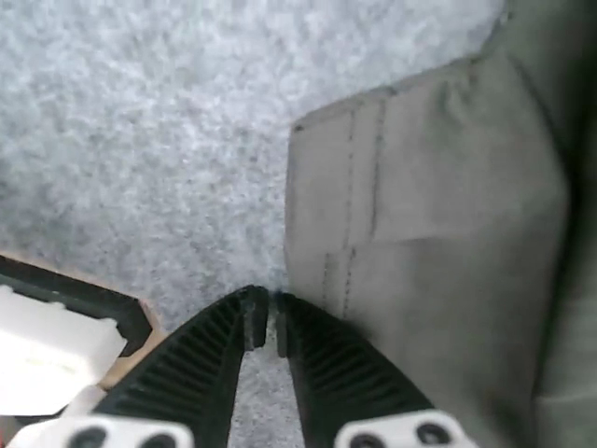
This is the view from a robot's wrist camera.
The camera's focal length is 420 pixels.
Seen from the camera, point (387, 390) lies at a depth of 89 mm.
Of point (389, 283) and point (151, 385), the camera is farther from point (389, 283).
Point (389, 283) and point (151, 385) are 79 mm apart.
The range from the camera to point (31, 346) is 124 mm.
The range from the camera to point (371, 373) is 94 mm.
